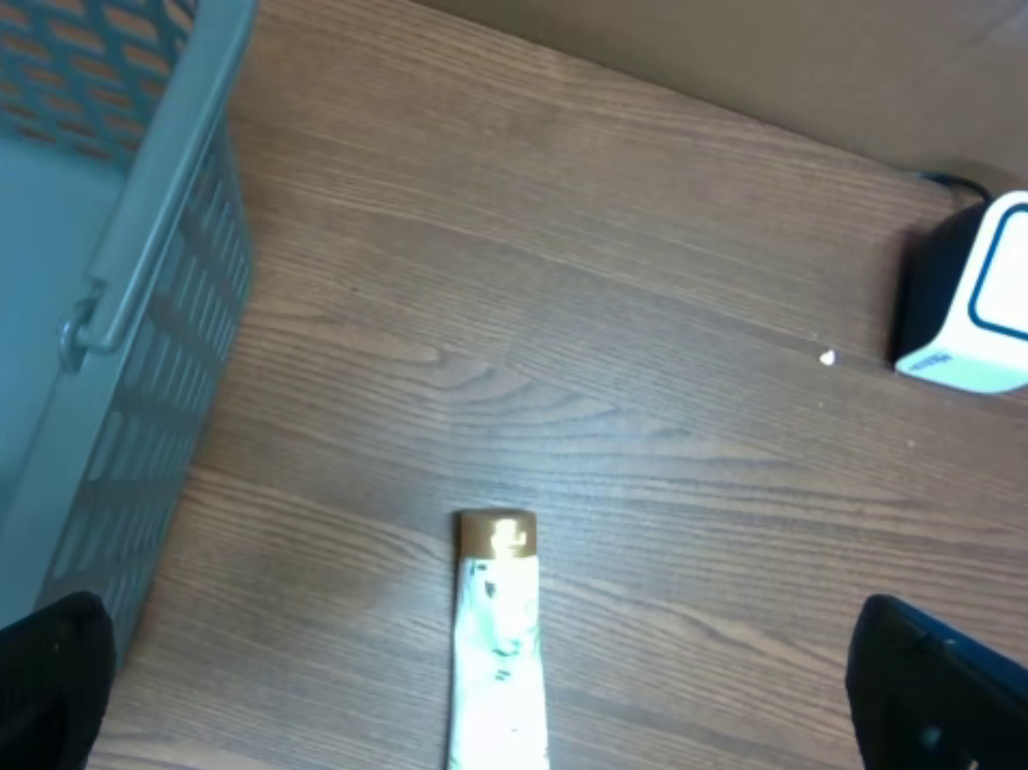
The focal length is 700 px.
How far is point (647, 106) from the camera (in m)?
0.533
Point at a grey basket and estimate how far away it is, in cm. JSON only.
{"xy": [18, 237], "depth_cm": 45.8}
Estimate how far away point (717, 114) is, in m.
0.540
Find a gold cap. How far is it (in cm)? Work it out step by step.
Location: (494, 528)
Endpoints: (462, 534), (535, 534)
Size in the image = 535 - 462 = 73 px
Actual size ≈ 4.6 cm
Distance from the camera = focal length · actual size / size in the image = 700 · 4.6 / 73 = 44.1 cm
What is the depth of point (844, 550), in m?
0.498
